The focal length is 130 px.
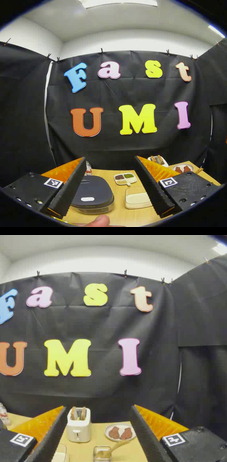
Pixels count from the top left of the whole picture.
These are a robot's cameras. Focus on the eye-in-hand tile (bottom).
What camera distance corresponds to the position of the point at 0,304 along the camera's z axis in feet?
2.33

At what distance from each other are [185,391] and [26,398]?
127.2 centimetres

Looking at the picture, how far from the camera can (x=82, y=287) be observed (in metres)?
0.96

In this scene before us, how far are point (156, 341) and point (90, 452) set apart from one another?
0.97m

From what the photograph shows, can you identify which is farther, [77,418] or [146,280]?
[146,280]

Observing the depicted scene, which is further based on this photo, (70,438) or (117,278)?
(117,278)

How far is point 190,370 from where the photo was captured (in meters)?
0.87

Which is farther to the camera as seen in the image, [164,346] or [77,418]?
[164,346]

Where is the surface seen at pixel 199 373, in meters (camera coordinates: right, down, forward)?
(0.653, 0.189, 0.780)

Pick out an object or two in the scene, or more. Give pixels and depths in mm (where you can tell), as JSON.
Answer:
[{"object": "plate", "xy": [120, 433], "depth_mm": 581}, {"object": "white chopstick holder", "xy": [79, 427], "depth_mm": 478}, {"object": "small bottle", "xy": [2, 414], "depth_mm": 435}, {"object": "small glass bowl", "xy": [102, 455]}]

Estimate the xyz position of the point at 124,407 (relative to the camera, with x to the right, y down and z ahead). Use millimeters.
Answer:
(98, 507, 888)

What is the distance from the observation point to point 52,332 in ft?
2.86

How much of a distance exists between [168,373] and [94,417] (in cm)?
72.0

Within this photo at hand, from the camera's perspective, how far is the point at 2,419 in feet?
1.39

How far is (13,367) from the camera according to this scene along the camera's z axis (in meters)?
0.74

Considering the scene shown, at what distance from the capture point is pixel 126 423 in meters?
0.70

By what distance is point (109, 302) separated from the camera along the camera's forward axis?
0.99 meters

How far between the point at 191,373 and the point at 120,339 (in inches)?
25.54
